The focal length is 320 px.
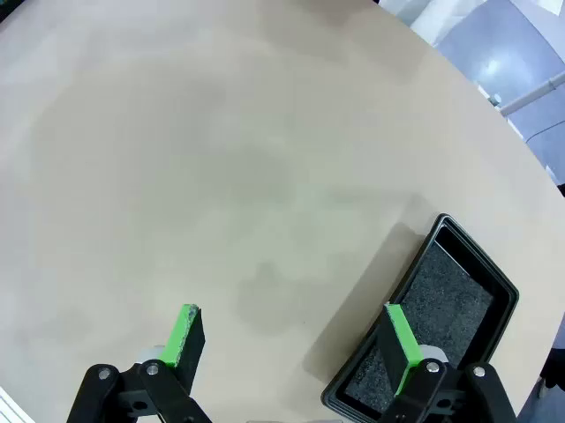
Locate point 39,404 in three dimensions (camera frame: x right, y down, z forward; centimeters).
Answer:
(-22.7, 17.3, 19.2)

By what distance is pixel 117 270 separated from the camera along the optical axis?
0.23 meters

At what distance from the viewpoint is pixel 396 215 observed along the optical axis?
10.76 inches

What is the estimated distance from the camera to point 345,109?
0.922 feet

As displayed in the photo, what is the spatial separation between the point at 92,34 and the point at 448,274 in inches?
16.97

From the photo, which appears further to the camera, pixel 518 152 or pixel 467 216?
pixel 518 152

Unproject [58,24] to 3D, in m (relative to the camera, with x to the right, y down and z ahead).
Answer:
(-0.257, -0.222, 0.245)

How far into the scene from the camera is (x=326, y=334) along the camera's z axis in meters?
0.25

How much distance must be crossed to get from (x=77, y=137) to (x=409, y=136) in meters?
0.31

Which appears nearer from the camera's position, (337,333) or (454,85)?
(337,333)

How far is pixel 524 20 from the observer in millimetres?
1272

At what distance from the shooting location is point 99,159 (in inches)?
9.34

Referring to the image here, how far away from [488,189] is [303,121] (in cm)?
21.7

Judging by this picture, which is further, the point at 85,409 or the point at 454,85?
the point at 454,85

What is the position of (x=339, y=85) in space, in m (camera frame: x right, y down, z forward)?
(0.054, -0.129, 0.284)

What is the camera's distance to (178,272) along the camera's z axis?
0.774ft

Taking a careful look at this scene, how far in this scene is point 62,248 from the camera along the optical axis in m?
0.22

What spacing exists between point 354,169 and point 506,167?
20.6cm

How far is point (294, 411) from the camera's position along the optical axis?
0.23 meters

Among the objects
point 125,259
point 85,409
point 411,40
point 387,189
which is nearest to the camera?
point 85,409

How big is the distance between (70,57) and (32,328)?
0.27 m

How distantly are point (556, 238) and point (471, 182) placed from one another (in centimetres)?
18.1

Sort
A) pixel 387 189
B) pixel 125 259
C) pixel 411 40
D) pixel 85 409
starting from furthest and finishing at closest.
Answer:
1. pixel 411 40
2. pixel 387 189
3. pixel 125 259
4. pixel 85 409
